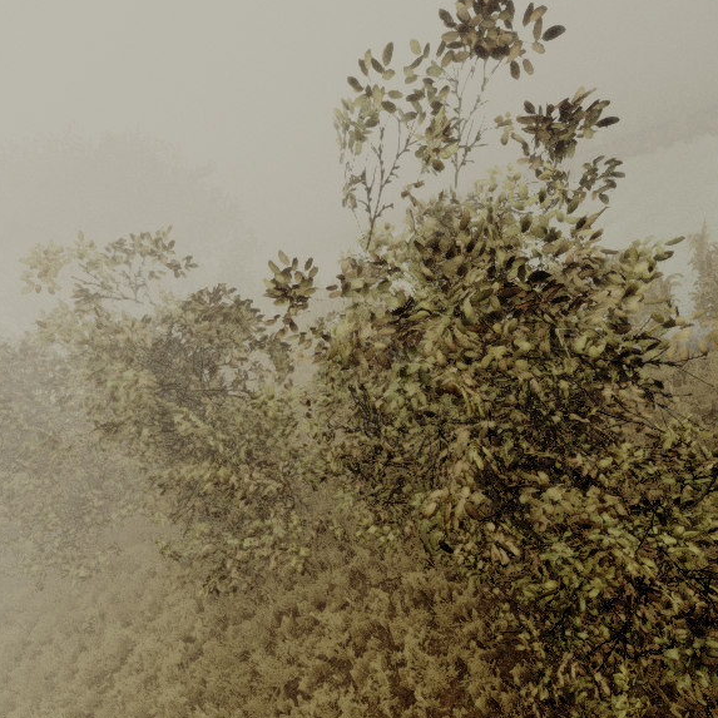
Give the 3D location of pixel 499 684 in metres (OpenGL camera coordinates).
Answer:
(1.93, -4.49, -5.38)

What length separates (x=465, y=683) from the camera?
5558mm

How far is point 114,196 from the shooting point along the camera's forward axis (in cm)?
2520

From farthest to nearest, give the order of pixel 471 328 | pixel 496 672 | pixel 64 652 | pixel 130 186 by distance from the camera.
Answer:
pixel 130 186
pixel 64 652
pixel 496 672
pixel 471 328

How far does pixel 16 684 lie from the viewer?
828 cm

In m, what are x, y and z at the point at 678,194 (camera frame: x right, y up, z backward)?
(16.93, 8.65, -21.70)

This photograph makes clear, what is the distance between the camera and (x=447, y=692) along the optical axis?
18.7 ft

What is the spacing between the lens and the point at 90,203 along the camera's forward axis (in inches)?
1028

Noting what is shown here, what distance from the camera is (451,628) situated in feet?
20.7

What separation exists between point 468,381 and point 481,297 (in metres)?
0.78

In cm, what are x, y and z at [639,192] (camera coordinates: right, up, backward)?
(1684, 994, -2456)

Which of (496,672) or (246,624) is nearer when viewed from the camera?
(496,672)

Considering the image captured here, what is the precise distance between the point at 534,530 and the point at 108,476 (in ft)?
35.2

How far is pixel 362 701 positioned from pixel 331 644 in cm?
88

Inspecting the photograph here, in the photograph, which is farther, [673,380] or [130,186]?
[130,186]

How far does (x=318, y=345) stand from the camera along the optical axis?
14.8ft

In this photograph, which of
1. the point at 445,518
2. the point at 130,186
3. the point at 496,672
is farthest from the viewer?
the point at 130,186

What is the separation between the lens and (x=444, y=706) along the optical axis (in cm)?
559

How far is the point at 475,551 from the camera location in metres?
4.27

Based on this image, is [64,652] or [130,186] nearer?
[64,652]

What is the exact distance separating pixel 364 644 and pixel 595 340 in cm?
623
